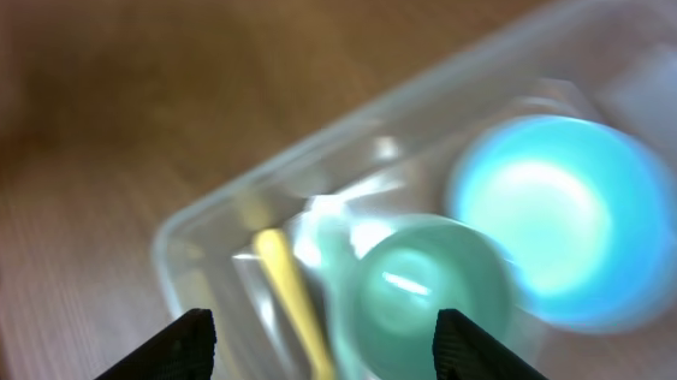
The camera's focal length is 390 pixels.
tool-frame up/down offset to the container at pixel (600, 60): up by 4.2cm
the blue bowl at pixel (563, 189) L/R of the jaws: right
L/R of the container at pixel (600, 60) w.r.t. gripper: right
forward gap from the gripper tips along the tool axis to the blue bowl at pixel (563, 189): 17.2cm
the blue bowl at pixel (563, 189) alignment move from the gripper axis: right by 16.8cm / down by 3.9cm
